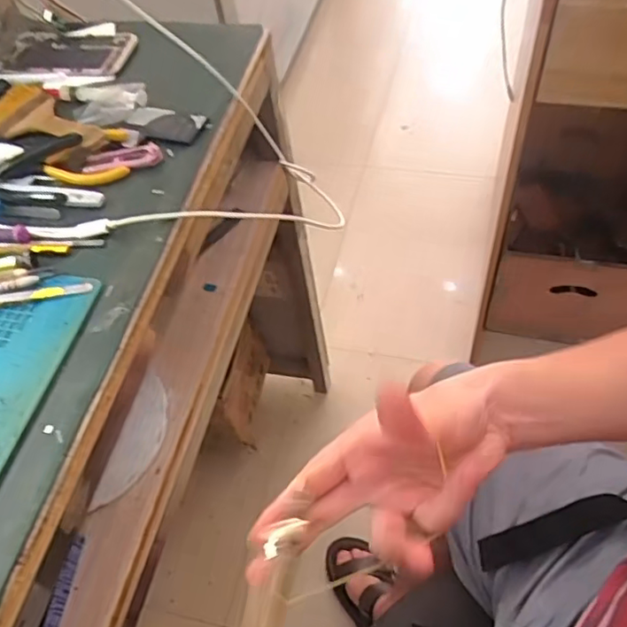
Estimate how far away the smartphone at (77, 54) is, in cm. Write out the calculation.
Opposite edges: (3, 57), (133, 55)
True size parallel to the image plane: about 13.9 cm
Size in the image = sqrt((133 - 3)^2 + (57 - 55)^2) = 130 px
Focal length: about 580 px
Distance from the camera = focal length * true size / size in the image = 580 * 13.9 / 130 = 62.0 cm
